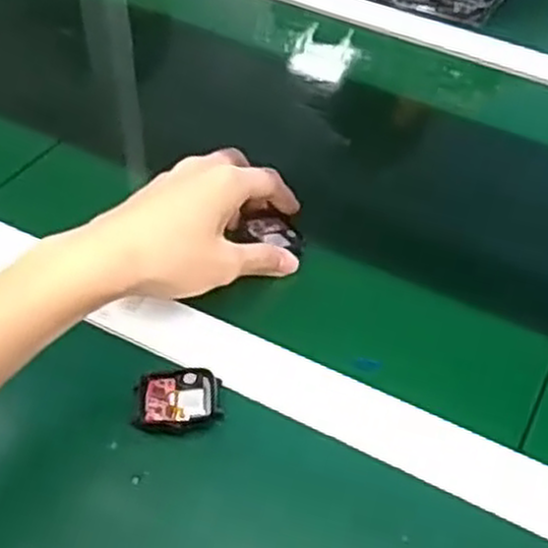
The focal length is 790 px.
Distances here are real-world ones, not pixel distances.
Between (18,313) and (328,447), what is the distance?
17.6cm

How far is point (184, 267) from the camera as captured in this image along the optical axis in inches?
18.42

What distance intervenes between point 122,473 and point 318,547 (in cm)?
11.3

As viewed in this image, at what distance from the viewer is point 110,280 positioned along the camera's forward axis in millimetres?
438

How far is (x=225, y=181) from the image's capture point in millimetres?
486

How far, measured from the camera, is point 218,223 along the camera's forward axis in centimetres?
48.6

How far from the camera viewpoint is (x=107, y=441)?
17.50 inches

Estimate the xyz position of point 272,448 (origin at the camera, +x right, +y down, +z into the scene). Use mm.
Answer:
(0, 97, 441)

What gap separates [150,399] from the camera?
0.457 meters

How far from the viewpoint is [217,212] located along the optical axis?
0.483m

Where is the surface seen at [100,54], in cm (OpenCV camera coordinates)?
(-21.1, -27.1, 100.4)

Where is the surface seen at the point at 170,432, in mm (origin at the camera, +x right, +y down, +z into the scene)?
(-56, 88, 449)

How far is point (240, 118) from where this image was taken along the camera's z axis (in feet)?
4.946

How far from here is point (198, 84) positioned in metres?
1.505
